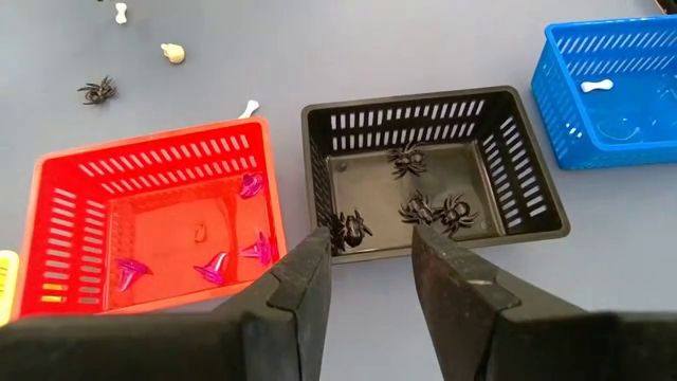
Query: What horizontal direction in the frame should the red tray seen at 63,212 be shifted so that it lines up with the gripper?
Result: right
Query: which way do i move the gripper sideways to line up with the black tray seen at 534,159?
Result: right
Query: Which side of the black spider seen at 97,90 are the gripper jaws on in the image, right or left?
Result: right
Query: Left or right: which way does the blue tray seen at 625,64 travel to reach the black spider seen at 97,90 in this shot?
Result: left
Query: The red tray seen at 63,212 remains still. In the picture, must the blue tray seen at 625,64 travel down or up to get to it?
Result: down
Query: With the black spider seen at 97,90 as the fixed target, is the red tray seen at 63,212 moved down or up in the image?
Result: up
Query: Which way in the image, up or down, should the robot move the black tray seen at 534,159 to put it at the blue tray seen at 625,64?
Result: up
